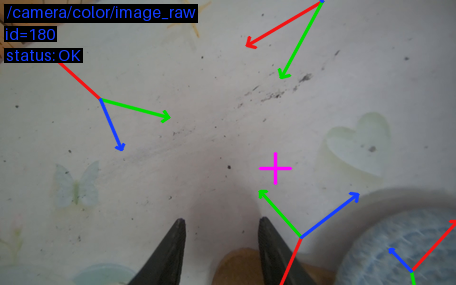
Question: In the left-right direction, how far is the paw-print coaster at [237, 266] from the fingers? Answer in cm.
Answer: Right 1.0 centimetres.

